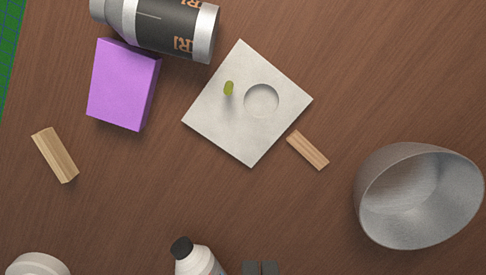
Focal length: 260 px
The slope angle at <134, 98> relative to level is 0 degrees.
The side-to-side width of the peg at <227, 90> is 0.4 inches.
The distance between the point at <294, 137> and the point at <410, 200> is 7.6 inches.
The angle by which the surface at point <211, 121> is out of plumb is 90 degrees.
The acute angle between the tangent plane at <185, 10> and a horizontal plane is 36 degrees.
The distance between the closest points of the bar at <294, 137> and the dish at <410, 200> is 1.5 inches.
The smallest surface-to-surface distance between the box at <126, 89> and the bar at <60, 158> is 2.6 inches.
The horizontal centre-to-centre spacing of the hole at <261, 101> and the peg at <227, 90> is 1.6 inches.
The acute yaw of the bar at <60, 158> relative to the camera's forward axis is 15 degrees.
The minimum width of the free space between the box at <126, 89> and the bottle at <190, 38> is 0.3 inches.
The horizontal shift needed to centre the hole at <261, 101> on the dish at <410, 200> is 8.6 inches.
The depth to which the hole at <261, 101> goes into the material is 0.3 inches.
